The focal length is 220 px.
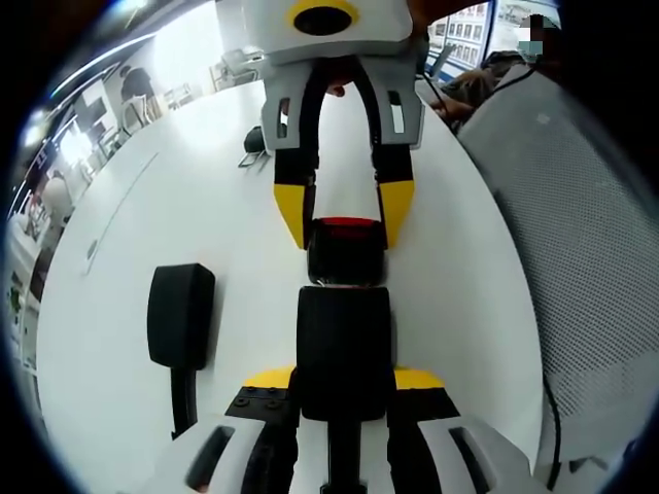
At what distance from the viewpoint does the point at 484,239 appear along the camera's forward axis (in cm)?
16.5

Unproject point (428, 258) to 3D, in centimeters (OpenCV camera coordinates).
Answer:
(6.7, -0.4, 15.6)

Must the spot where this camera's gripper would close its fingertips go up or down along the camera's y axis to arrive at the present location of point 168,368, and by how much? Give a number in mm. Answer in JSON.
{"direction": "down", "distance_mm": 23}

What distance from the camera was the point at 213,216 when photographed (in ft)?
0.600

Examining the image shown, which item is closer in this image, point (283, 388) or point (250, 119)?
point (283, 388)

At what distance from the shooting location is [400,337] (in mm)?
130

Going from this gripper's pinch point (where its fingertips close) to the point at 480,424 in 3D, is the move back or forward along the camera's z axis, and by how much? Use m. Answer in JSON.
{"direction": "back", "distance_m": 0.069}

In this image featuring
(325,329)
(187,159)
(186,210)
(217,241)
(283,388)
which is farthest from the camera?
(187,159)

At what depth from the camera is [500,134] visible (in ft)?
0.607

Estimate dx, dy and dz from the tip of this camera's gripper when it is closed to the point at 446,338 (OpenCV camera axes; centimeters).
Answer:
(6.7, -0.9, 1.2)

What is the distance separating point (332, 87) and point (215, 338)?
205 millimetres

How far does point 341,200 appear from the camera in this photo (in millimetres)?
186

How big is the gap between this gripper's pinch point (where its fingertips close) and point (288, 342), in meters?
0.040

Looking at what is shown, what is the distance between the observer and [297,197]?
13.0 centimetres

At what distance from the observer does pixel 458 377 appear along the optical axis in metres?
0.114

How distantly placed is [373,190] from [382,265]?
8.5 centimetres

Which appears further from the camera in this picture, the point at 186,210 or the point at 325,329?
the point at 186,210

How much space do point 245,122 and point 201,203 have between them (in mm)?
199

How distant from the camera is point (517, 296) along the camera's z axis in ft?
0.452

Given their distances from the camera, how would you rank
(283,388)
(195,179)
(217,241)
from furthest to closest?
1. (195,179)
2. (217,241)
3. (283,388)

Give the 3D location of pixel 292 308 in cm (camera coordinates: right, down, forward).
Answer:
(-3.2, 3.0, 14.0)

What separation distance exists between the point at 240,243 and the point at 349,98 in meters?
0.349

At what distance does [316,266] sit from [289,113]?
0.097m

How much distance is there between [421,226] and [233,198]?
0.180 metres

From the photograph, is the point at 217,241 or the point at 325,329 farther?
the point at 217,241

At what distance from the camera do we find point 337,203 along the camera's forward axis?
0.603 ft

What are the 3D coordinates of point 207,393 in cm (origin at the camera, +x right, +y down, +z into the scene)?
(-9.2, 8.9, 11.0)
